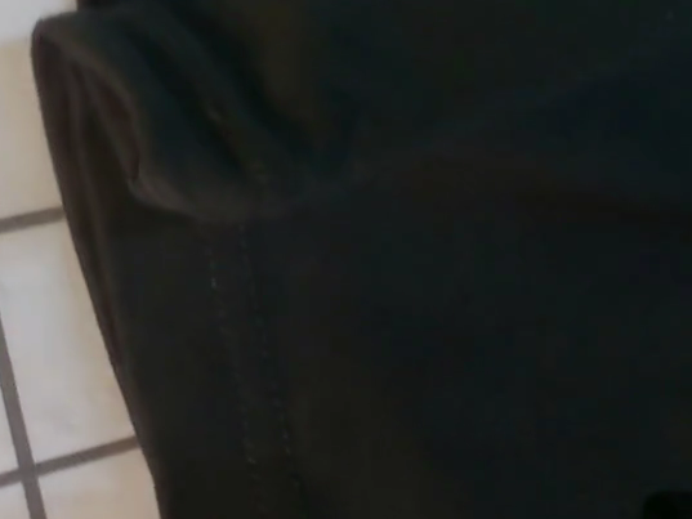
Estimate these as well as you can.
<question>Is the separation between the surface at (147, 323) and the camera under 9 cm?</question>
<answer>No</answer>
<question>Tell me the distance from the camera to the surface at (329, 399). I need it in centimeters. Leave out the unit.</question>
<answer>19.4</answer>
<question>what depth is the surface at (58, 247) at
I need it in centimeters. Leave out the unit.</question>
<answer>17.8</answer>
